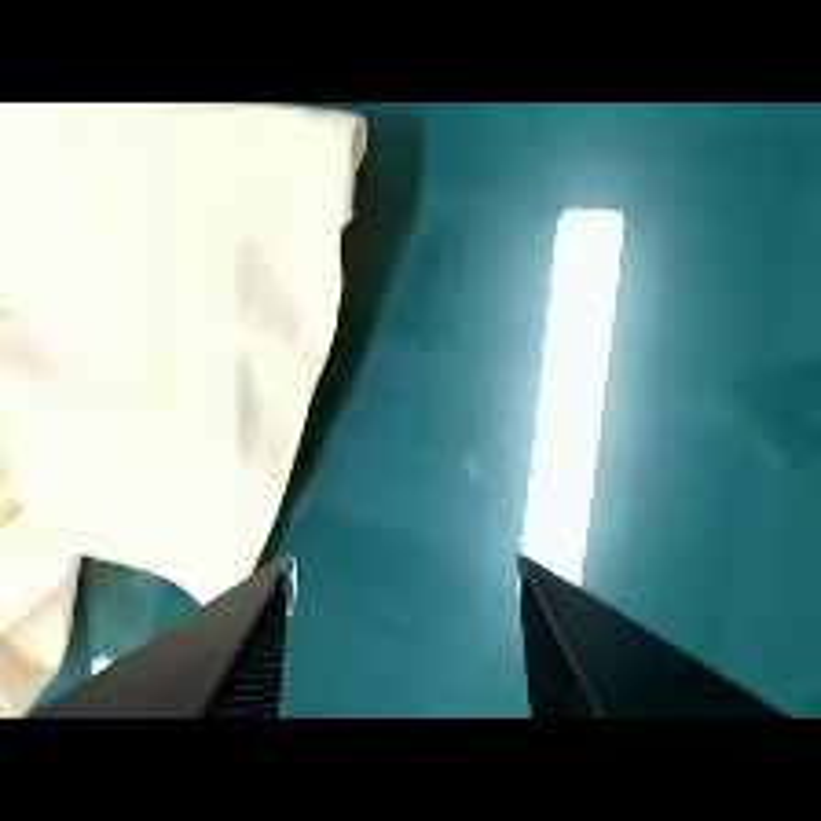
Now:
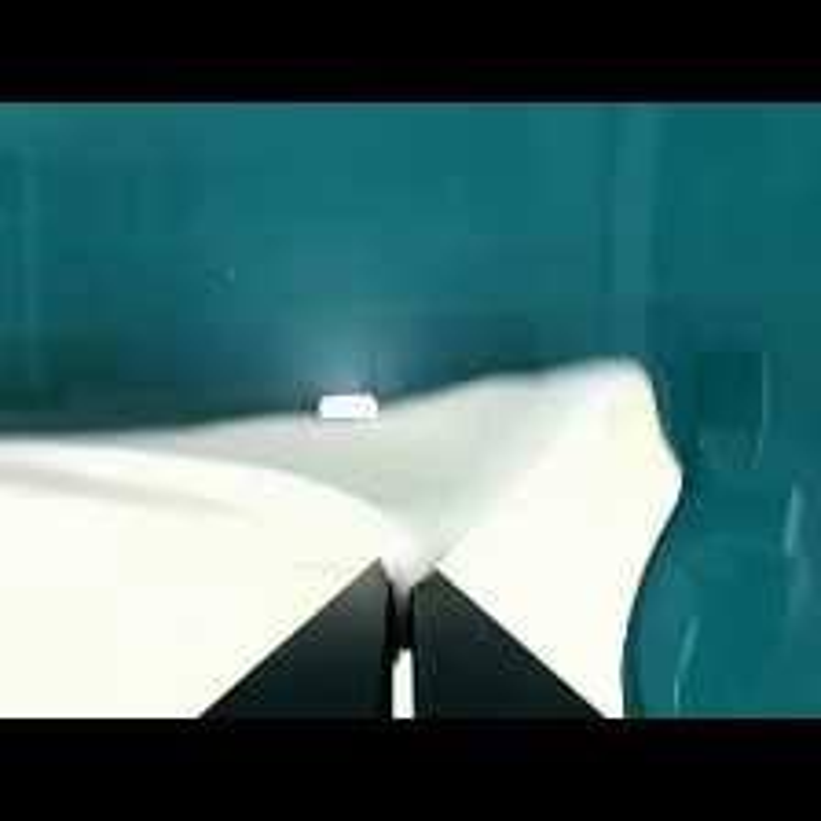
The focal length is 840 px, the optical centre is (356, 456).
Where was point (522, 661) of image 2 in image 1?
on the gripper
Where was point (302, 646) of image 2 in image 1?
on the gripper
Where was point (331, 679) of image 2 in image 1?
on the gripper
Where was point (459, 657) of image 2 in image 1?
on the gripper
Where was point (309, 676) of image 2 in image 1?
on the gripper
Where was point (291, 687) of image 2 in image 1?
on the gripper
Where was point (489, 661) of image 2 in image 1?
on the gripper
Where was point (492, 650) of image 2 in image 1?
on the gripper
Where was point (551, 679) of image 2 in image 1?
on the gripper
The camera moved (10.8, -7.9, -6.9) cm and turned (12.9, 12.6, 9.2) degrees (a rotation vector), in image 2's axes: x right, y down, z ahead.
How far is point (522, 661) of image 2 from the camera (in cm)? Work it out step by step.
In image 1: it moves with the camera, so can't triangulate
Estimated depth ≈ 11.8 cm
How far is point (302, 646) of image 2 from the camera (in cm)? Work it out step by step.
In image 1: it moves with the camera, so can't triangulate
Estimated depth ≈ 12.3 cm
